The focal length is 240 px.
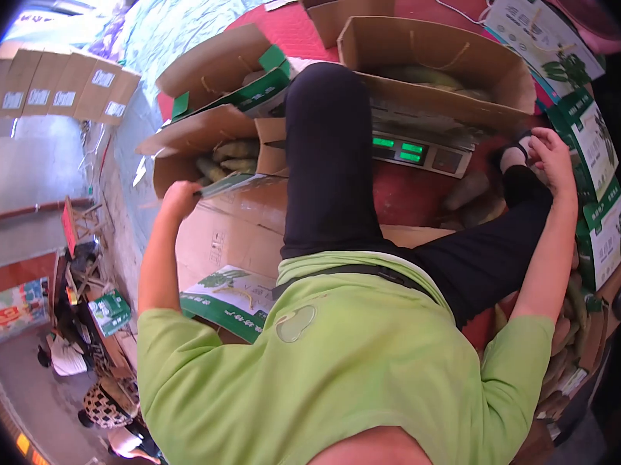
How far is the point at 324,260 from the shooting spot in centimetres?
37.4

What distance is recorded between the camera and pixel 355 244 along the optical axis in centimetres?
39.4

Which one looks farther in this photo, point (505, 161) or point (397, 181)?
point (397, 181)

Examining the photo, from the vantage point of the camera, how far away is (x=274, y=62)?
455 millimetres

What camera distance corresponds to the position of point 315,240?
389mm

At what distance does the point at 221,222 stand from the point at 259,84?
56.7 centimetres

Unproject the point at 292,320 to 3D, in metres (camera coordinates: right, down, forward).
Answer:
(-0.020, 0.095, 0.245)

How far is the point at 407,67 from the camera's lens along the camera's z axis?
42.9 centimetres

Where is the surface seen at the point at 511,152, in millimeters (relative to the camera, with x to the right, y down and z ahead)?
(541, -216, 443)

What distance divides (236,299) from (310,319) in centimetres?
41.4

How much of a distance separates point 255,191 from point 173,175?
0.29 m

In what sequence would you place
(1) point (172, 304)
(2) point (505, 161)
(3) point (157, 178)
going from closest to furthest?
(1) point (172, 304) → (2) point (505, 161) → (3) point (157, 178)

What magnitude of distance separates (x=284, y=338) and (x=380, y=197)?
0.58 metres

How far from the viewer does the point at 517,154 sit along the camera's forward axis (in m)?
0.42

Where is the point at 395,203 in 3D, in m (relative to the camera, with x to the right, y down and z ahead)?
(0.261, -0.089, 0.693)

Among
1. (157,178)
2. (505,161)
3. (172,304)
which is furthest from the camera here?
(157,178)

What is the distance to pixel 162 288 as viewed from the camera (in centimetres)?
30.5

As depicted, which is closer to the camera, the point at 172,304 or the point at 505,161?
the point at 172,304

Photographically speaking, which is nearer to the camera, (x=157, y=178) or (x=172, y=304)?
(x=172, y=304)

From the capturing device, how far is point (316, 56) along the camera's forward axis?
2.174ft

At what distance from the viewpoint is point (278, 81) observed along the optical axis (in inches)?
16.27

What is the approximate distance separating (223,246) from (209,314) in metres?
0.39

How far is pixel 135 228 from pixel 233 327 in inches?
38.70
